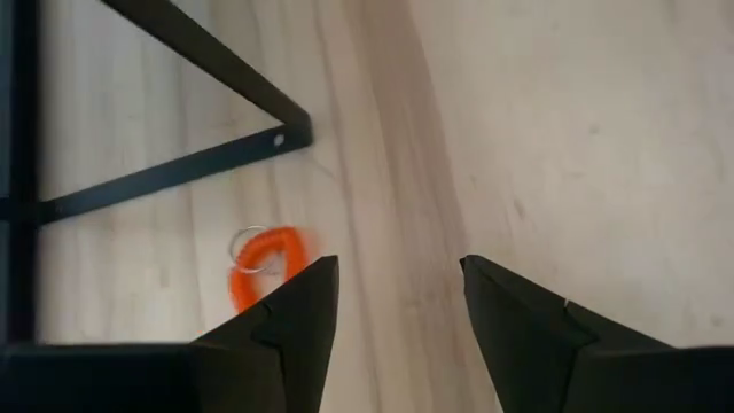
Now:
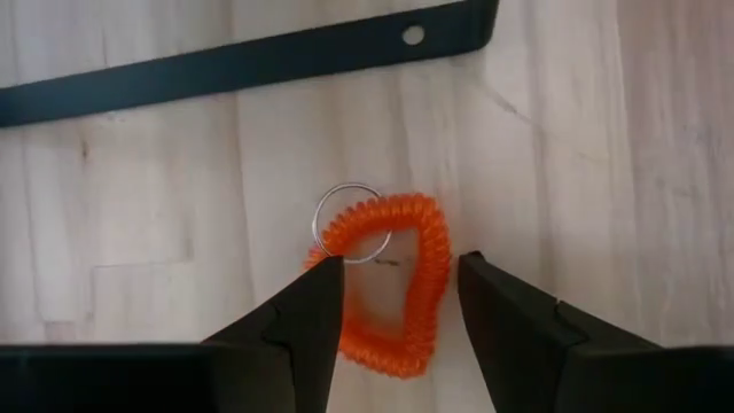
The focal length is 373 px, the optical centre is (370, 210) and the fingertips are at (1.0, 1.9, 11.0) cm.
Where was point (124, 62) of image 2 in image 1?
[132, 171]
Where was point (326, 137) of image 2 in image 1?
[237, 201]
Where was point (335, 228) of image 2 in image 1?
[244, 254]
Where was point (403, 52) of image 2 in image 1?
[274, 149]
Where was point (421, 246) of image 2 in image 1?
[288, 260]
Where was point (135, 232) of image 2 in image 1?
[136, 275]
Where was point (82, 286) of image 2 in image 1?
[104, 313]
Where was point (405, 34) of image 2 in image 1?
[275, 139]
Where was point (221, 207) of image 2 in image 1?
[183, 252]
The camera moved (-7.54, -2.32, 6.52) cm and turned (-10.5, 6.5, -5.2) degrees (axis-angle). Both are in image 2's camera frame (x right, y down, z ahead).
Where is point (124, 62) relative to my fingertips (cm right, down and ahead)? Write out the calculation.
Same point in image 1: (132, 171)
Lens distortion: small
Without the rotation = (132, 171) rotated by (10.5, -6.5, 5.2) degrees = (63, 66)
Shift in x = 63 - 124 = -61 px
Pixels from centre = 63 - 370 = -307 px
Depth = (focal length * move right - pixels from centre * move ahead) / shift = (373 * (-7.54) - (-307) * 6.52) / (-61) = (-2812.42 - (-2001.64)) / (-61) = -810.78 / (-61) = 13.3 cm
Right of the camera = (x - centre x) * depth / focal length = (124 - 370) * 13.3 / 373 = -8.8 cm
Down from the camera = (y - centre y) * depth / focal length = (62 - 210) * 13.3 / 373 = -5.3 cm
From the fingertips = (right, down, depth) - fingertips = (-8.8, -5.3, 13.3) - (1.0, 1.9, 11.0) = (-9.8, -7.2, 2.3) cm
Between the fingers? no
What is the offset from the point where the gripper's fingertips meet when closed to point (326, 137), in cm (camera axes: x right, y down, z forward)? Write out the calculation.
Same point in image 1: (237, 201)
Lens distortion: small
Without the rotation = (237, 201) rotated by (10.5, -6.5, 5.2) degrees = (188, 114)
Shift in x = 188 - 326 = -138 px
Pixels from centre = 188 - 370 = -182 px
Depth = (focal length * move right - pixels from centre * move ahead) / shift = (373 * (-7.54) - (-182) * 6.52) / (-138) = (-2812.42 - (-1186.64)) / (-138) = -1625.78 / (-138) = 11.8 cm
Right of the camera = (x - centre x) * depth / focal length = (326 - 370) * 11.8 / 373 = -1.4 cm
Down from the camera = (y - centre y) * depth / focal length = (137 - 210) * 11.8 / 373 = -2.3 cm
From the fingertips = (right, down, depth) - fingertips = (-1.4, -2.3, 11.8) - (1.0, 1.9, 11.0) = (-2.4, -4.2, 0.8) cm
Between the fingers? no
